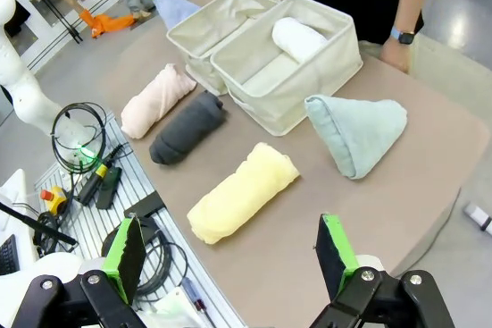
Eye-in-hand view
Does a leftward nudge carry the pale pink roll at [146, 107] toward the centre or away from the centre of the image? away from the centre
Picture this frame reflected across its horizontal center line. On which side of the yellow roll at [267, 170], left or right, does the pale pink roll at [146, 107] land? left
